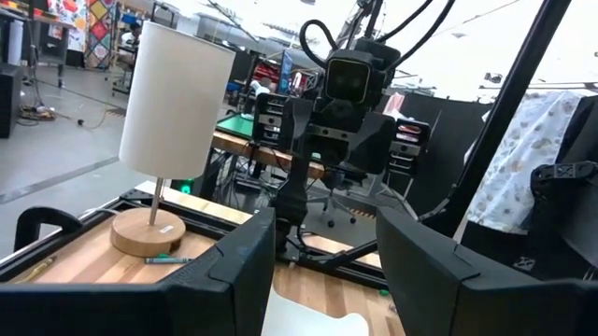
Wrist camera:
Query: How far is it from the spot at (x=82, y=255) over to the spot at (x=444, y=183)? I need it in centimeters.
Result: 368 cm
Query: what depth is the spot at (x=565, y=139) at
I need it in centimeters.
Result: 191 cm
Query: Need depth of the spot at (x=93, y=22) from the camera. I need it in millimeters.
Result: 5308 mm
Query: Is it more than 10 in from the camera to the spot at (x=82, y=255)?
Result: yes
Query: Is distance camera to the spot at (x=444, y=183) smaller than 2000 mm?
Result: no
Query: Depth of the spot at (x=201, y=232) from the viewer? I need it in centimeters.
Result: 71 cm
